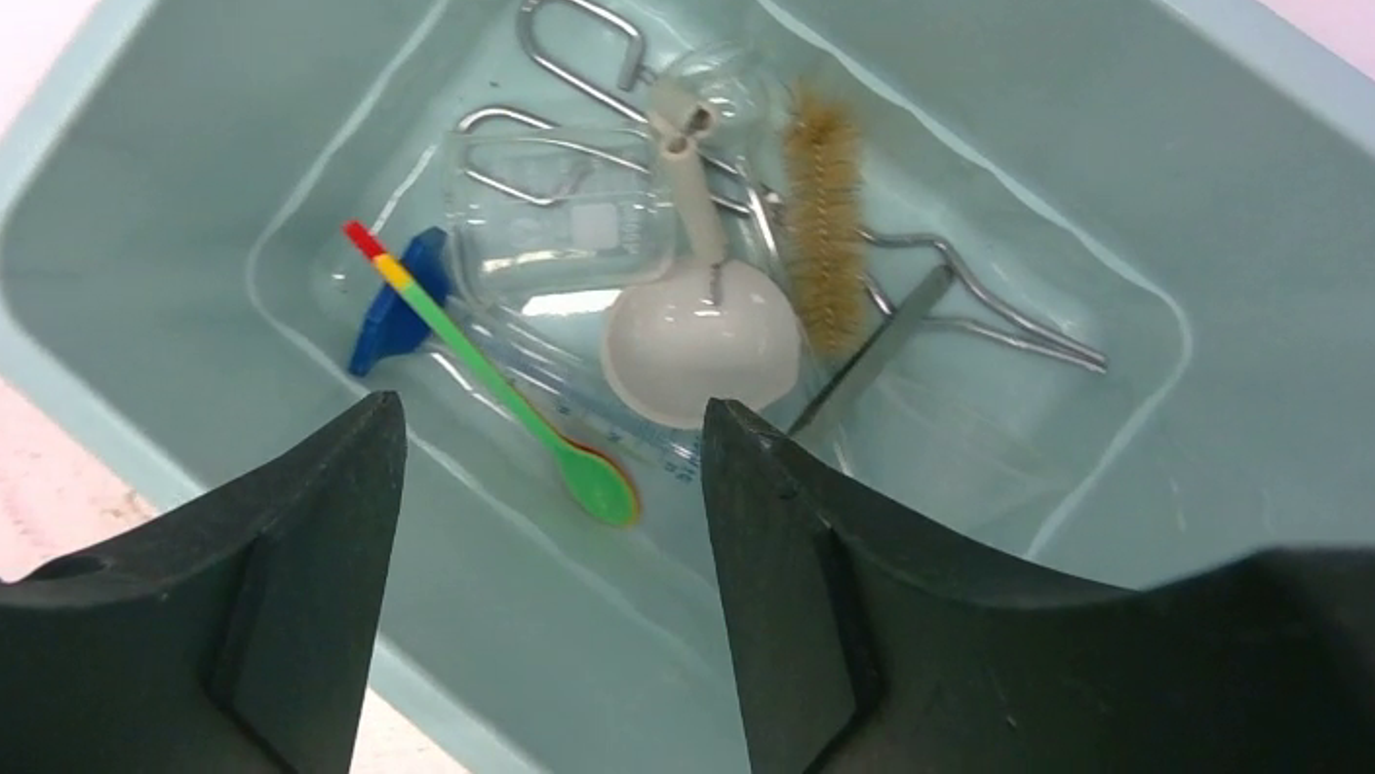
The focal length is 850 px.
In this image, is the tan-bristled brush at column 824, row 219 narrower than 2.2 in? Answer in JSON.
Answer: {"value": true}
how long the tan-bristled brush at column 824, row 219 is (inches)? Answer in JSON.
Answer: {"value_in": 3.7}
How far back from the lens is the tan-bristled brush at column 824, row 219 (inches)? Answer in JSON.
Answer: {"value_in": 11.5}
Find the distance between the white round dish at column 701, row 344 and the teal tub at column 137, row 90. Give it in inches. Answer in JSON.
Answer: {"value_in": 7.4}
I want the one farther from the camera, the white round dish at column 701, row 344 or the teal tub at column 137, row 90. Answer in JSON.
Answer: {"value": "white round dish"}
